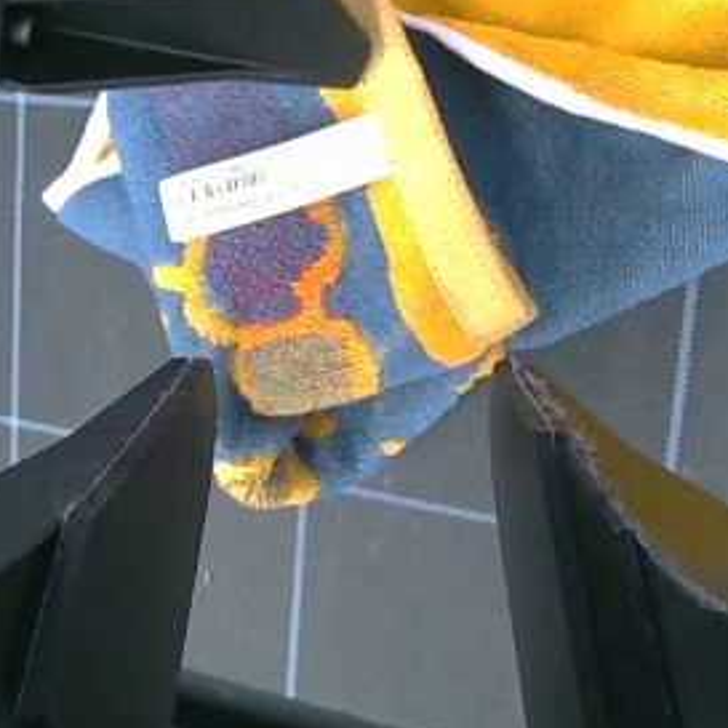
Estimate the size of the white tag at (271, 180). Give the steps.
True span ≈ 5.4 cm
Endpoints: (166, 214), (384, 145)
Span in pixels = √((384 - 166)² + (214 - 145)²) = 229 px
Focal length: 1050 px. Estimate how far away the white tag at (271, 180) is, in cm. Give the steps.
Depth = focal length × true span / span in pixels = 1050 × 5.4 / 229 = 24.8 cm
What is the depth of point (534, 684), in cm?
12.0
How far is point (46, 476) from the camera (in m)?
0.098
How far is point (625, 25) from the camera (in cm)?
26.0
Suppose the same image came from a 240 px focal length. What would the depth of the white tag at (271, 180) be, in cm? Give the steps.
Depth = focal length × true span / span in pixels = 240 × 5.4 / 229 = 5.7 cm
